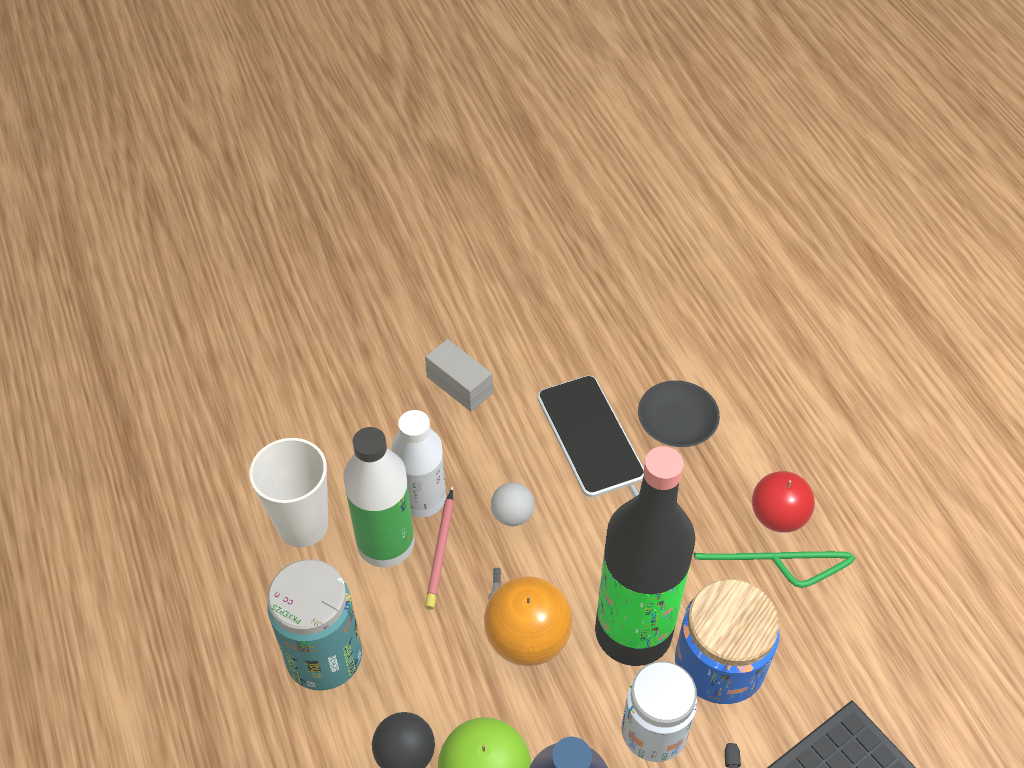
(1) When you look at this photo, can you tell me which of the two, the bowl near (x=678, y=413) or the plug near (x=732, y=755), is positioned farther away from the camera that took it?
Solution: the bowl
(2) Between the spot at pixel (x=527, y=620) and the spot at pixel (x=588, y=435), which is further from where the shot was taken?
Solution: the spot at pixel (x=588, y=435)
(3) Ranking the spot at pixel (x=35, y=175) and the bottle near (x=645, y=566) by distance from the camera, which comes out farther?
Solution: the spot at pixel (x=35, y=175)
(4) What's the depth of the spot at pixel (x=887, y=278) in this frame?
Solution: about 4.9 ft
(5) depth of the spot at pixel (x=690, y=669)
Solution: about 3.8 ft
